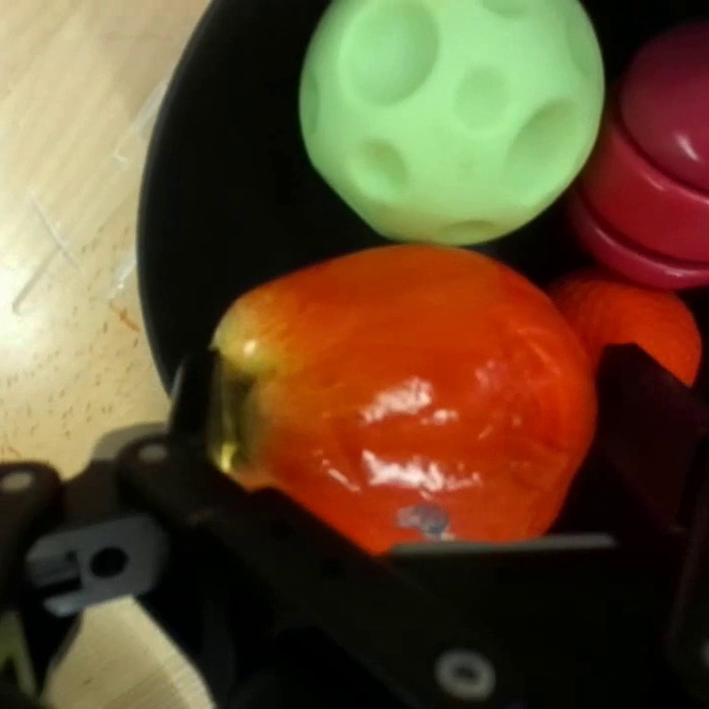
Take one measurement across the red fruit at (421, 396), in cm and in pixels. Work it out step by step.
True size ~ 7.1 cm
Opposite edges: (232, 412), (592, 382)
Size in the image = sqrt((592 - 232)**2 + (412 - 382)**2) = 361 px
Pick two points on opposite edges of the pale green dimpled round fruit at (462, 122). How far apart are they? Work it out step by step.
True size ~ 6.1 cm
Opposite edges: (300, 122), (599, 122)
Size in the image = 599 - 300 = 299 px
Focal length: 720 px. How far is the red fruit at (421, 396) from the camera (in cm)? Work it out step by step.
Depth = focal length * true size / size in the image = 720 * 7.1 / 361 = 14.2 cm
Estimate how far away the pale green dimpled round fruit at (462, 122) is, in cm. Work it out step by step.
Depth = focal length * true size / size in the image = 720 * 6.1 / 299 = 14.7 cm
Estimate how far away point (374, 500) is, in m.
0.131
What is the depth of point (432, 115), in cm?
13.7
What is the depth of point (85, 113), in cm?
20.4
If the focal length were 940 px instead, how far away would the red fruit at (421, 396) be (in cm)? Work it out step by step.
Depth = focal length * true size / size in the image = 940 * 7.1 / 361 = 18.5 cm
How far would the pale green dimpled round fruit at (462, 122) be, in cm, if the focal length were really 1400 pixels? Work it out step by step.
Depth = focal length * true size / size in the image = 1400 * 6.1 / 299 = 28.6 cm
